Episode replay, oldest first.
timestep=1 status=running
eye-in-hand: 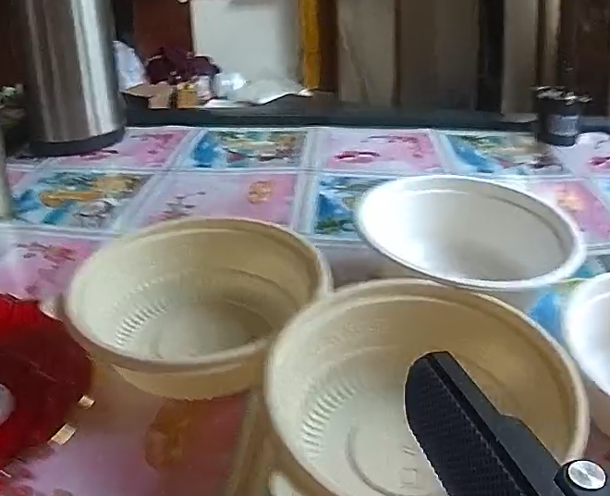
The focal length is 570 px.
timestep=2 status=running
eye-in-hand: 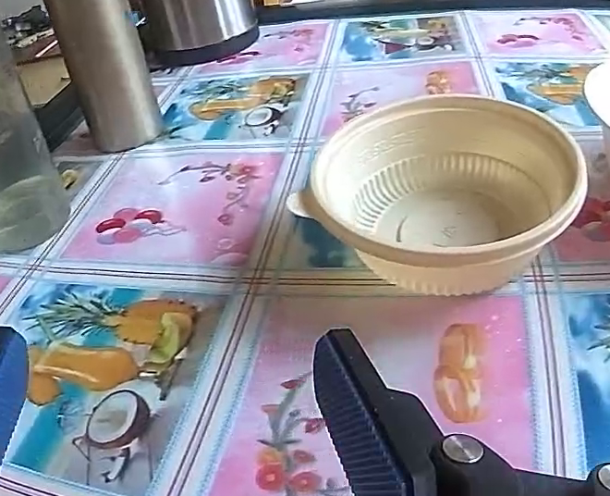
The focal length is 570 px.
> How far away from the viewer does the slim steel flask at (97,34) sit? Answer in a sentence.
I'd estimate 39.0 centimeters.
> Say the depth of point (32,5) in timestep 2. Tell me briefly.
251.0 centimeters from the camera.
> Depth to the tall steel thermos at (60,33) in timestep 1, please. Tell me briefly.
57.1 centimeters.
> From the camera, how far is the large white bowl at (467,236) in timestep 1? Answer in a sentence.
The depth is 40.2 centimeters.
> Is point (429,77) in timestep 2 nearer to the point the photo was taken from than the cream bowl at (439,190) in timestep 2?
No.
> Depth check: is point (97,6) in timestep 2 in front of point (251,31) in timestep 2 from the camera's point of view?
Yes.
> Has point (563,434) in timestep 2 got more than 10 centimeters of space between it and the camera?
Yes.
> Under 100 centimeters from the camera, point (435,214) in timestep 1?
Yes.
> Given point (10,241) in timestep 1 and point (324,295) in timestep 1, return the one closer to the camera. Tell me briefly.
Looks like point (324,295) in timestep 1.
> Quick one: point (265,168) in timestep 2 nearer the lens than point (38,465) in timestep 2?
No.
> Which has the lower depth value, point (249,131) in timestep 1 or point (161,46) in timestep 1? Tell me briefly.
Point (249,131) in timestep 1, it seems.
